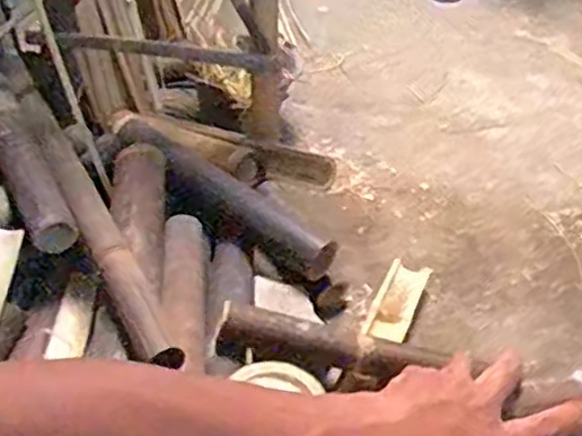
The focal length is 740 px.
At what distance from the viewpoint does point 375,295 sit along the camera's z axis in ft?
4.004

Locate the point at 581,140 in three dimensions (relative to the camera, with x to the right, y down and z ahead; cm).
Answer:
(67.9, -18.2, 172.0)

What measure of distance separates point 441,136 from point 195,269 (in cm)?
77.5

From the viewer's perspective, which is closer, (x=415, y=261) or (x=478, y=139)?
(x=415, y=261)

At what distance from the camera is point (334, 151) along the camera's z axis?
1.624 meters

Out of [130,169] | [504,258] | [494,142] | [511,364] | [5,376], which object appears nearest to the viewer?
[5,376]

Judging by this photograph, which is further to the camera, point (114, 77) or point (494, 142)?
point (494, 142)

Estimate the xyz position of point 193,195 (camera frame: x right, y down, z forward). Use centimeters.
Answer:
(-16.4, -3.8, 123.8)

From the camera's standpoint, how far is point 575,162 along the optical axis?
1.644 m

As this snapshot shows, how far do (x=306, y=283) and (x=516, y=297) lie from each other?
0.402m

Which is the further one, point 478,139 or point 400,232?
point 478,139

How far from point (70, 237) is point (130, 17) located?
62.2 centimetres

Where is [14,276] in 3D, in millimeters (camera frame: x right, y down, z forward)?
(-380, 80, 1014)

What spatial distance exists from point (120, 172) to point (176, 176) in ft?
0.319

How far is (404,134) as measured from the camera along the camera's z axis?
5.561 ft

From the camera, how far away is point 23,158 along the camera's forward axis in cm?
114.7

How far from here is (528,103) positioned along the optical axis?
184.5 centimetres

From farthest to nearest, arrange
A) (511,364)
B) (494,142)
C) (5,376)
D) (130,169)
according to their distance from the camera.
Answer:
(494,142) > (130,169) > (511,364) > (5,376)

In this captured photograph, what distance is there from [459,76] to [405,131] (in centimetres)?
33.3

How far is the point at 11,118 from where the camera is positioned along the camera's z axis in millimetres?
1189

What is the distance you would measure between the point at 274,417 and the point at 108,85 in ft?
3.708

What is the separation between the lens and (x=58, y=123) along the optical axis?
125.3 centimetres

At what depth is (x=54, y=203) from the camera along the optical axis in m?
1.082
